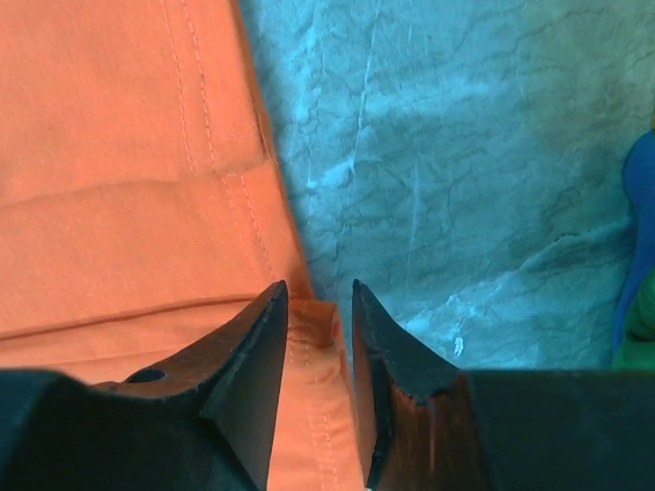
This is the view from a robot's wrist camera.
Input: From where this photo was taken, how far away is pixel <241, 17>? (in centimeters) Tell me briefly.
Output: About 12.6 cm from the camera.
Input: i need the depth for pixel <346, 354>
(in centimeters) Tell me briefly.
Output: Estimated at 17.3 cm.
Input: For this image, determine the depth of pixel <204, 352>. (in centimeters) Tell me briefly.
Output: Roughly 9.0 cm.
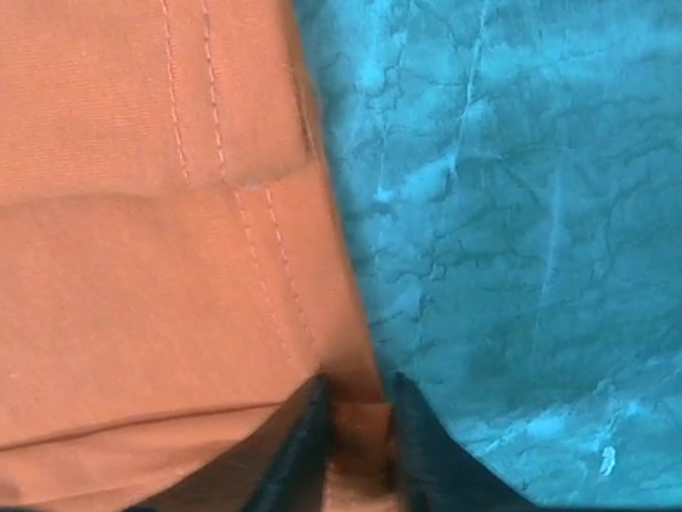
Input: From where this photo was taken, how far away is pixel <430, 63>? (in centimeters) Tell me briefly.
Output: About 12.5 cm from the camera.
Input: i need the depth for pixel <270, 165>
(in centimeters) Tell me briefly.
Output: Estimated at 12.9 cm.
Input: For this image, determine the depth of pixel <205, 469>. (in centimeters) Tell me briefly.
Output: Roughly 9.4 cm.
